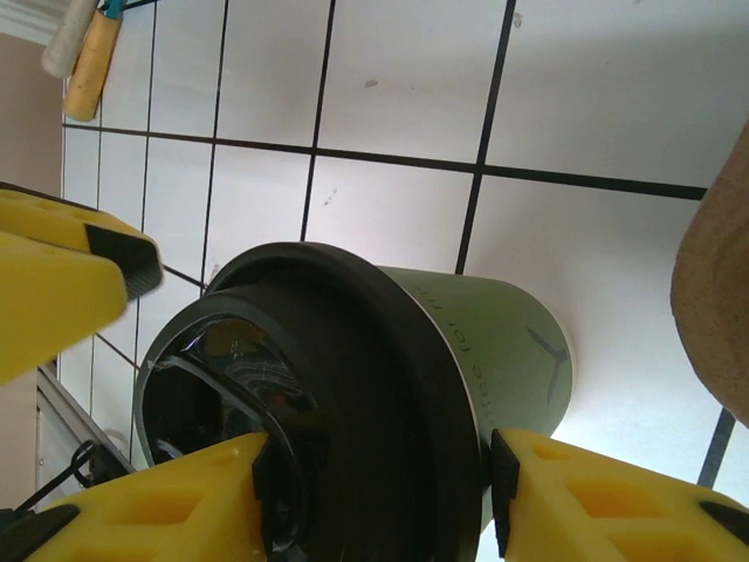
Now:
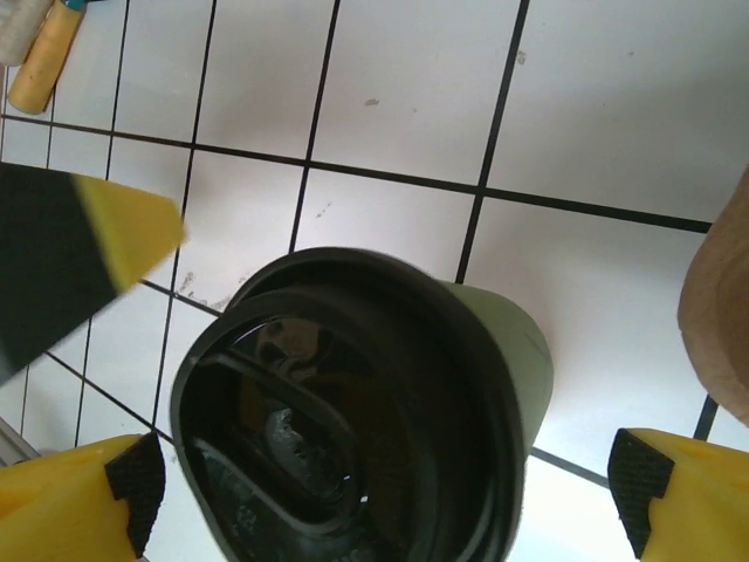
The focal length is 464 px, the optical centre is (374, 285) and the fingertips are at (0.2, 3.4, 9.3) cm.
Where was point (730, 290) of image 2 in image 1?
[733, 270]
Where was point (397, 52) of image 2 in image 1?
[393, 27]
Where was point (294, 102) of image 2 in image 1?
[300, 90]
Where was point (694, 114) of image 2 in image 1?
[710, 64]
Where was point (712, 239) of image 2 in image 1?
[705, 209]
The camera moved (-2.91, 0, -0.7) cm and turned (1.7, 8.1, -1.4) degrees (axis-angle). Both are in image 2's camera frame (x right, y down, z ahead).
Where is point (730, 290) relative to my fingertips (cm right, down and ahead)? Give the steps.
Match in image 1: (733, 270)
Lens distortion: small
Corrected for the turn = (733, 270) rotated by (-1.7, -8.1, 1.4) degrees = (638, 292)
Parallax in x = 638 - 730 = -92 px
Pixels from centre = 638 - 374 = 264 px
Depth = (focal length * move right - pixels from centre * move ahead) / parallax = (464 * (-2.91) - 264 * (-0.7)) / (-92) = (-1350.24 - (-184.8)) / (-92) = -1165.44 / (-92) = 12.7 cm
Right of the camera = (x - centre x) * depth / focal length = (730 - 374) * 12.7 / 464 = 9.7 cm
Down from the camera = (y - centre y) * depth / focal length = (290 - 285) * 12.7 / 464 = 0.1 cm
From the fingertips = (right, down, depth) - fingertips = (9.7, 0.1, 12.7) - (0.2, 3.4, 9.3) = (9.5, -3.3, 3.4) cm
Would the fingertips close on that exact spot? no
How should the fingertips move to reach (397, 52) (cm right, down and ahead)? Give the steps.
Match in image 1: (393, 27)
Lens distortion: small
Corrected for the turn = (393, 27) rotated by (-1.7, -8.1, 1.4) degrees = (334, 44)
Parallax in x = 334 - 397 = -63 px
Pixels from centre = 334 - 374 = -40 px
Depth = (focal length * move right - pixels from centre * move ahead) / parallax = (464 * (-2.91) - (-40) * (-0.7)) / (-63) = (-1350.24 - 28) / (-63) = -1378.24 / (-63) = 21.9 cm
Right of the camera = (x - centre x) * depth / focal length = (397 - 374) * 21.9 / 464 = 1.1 cm
Down from the camera = (y - centre y) * depth / focal length = (52 - 285) * 21.9 / 464 = -11.0 cm
From the fingertips = (right, down, depth) - fingertips = (1.1, -11.0, 21.9) - (0.2, 3.4, 9.3) = (0.9, -14.4, 12.6) cm
Would the fingertips close on that exact spot? no
